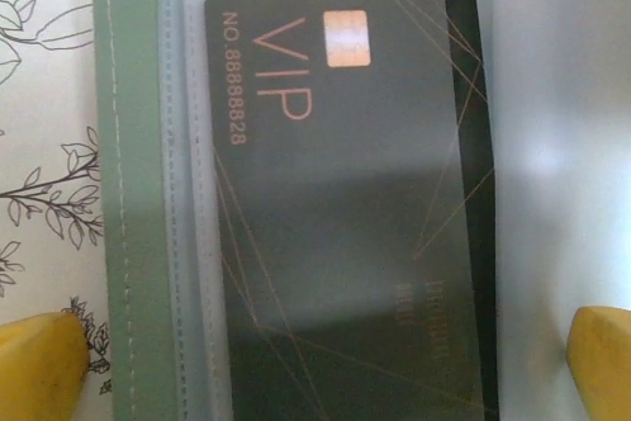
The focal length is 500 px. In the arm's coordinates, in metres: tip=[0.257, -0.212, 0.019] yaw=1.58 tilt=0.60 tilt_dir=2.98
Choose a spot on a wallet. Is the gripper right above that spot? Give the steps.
Wallet: pixel (379, 169)
Going straight down, the gripper lands at: (326, 332)
Offset right in the picture: about 0.010 m
Offset up in the picture: about 0.030 m
Picture right, in the arm's axes = (cos(yaw), sin(yaw)) = (cos(1.58), sin(1.58)) = (-0.009, 1.000)
Picture up, in the arm's axes = (-sin(yaw), cos(yaw)) = (-1.000, -0.009)
Move = offset right * picture right + offset up * picture up = 0.010 * (-0.009, 1.000) + 0.030 * (-1.000, -0.009) = (-0.030, 0.010) m
Goal = tip + move = (0.257, -0.212) + (-0.030, 0.010) = (0.227, -0.202) m
Length of the move = sqrt((-0.030)^2 + 0.010^2) = 0.032 m
Lined up (within 0.02 m)? 0.032 >= 0.02, so no
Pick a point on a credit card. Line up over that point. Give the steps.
Credit card: pixel (354, 157)
Going straight down, the gripper lands at: (326, 332)
Offset right in the picture: about 0.005 m
Offset up in the picture: about 0.032 m
Picture right, in the arm's axes = (cos(yaw), sin(yaw)) = (cos(1.58), sin(1.58)) = (-0.009, 1.000)
Picture up, in the arm's axes = (-sin(yaw), cos(yaw)) = (-1.000, -0.009)
Move = offset right * picture right + offset up * picture up = 0.005 * (-0.009, 1.000) + 0.032 * (-1.000, -0.009) = (-0.032, 0.005) m
Goal = tip + move = (0.257, -0.212) + (-0.032, 0.005) = (0.225, -0.207) m
Length of the move = sqrt((-0.032)^2 + 0.005^2) = 0.032 m
Lined up before the move (within 0.02 m)? 0.032 >= 0.02, so no
